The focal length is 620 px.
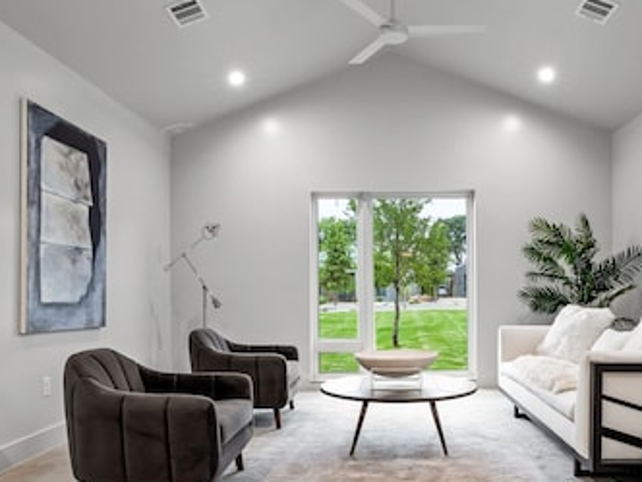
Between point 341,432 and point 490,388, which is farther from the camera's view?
point 490,388

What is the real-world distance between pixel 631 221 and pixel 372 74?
3005 mm

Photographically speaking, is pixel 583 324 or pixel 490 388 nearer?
pixel 583 324

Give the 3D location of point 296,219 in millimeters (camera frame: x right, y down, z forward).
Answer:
(-221, -202, 6493)

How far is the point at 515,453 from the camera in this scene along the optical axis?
12.0ft

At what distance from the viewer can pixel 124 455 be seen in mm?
2838

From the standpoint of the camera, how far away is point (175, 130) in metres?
6.54

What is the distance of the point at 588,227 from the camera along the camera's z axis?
6.03 m

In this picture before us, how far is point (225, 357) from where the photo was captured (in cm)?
486

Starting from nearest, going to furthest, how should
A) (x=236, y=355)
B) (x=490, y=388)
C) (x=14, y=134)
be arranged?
1. (x=14, y=134)
2. (x=236, y=355)
3. (x=490, y=388)

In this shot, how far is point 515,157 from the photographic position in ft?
20.7

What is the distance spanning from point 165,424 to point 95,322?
7.71 ft

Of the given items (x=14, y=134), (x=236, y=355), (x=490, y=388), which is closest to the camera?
(x=14, y=134)

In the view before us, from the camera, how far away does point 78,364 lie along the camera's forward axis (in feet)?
9.96

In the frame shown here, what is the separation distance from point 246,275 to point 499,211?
2680 mm

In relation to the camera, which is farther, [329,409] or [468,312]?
[468,312]

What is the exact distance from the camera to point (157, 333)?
20.4ft

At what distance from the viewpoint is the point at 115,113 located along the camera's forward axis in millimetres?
5512

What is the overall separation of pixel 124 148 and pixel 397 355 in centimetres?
307

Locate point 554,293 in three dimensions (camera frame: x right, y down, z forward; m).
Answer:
(2.31, 0.51, 5.88)

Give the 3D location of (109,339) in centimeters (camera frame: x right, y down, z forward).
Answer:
(-167, 81, 523)

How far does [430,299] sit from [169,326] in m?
2.69

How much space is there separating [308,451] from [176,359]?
2927 millimetres
